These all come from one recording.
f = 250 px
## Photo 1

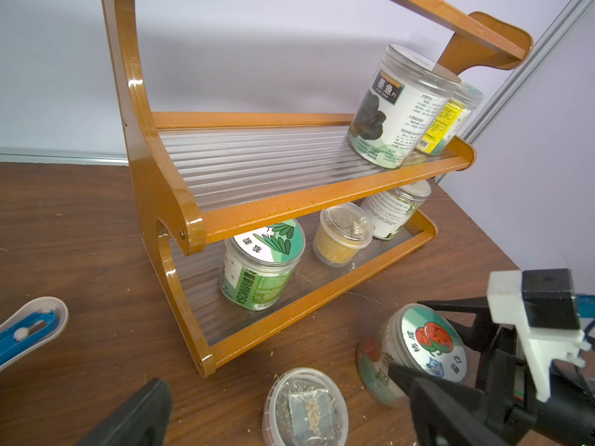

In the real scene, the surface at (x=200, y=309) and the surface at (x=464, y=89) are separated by 43.6 centimeters, point to point.
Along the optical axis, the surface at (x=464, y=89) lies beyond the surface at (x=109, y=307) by 11.0 centimeters.
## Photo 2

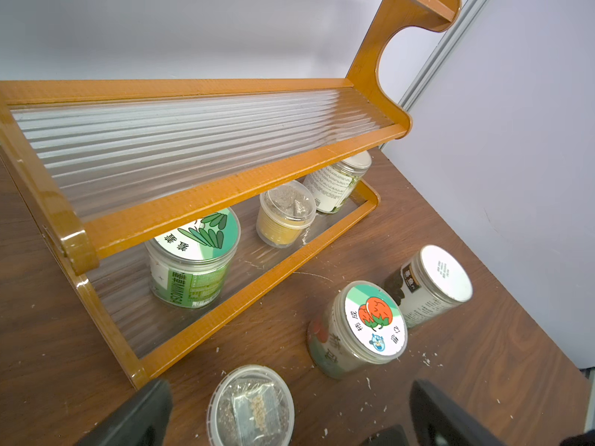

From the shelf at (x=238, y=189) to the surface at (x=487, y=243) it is 70.0 centimeters.
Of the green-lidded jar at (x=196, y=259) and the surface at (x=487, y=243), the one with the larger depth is the surface at (x=487, y=243).
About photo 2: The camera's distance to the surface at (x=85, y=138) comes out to 16.7 centimeters.
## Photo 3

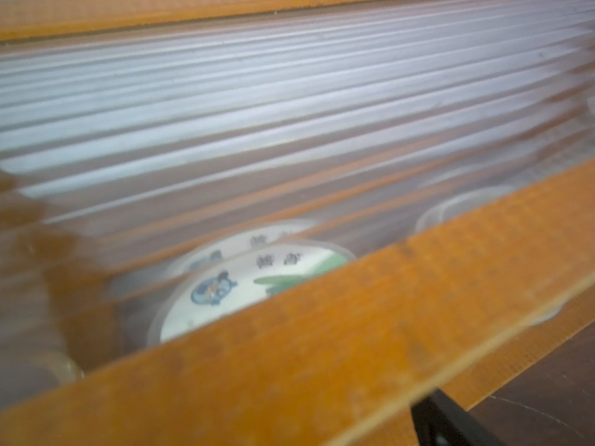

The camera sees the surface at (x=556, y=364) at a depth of 18.9 centimeters.
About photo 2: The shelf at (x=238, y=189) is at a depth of 17.8 centimeters.
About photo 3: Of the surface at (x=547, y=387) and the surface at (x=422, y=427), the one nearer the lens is the surface at (x=422, y=427).
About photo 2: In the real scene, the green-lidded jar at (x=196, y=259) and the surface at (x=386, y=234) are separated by 40.7 centimeters, point to point.
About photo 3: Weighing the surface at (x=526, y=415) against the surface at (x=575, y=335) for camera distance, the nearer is the surface at (x=526, y=415).
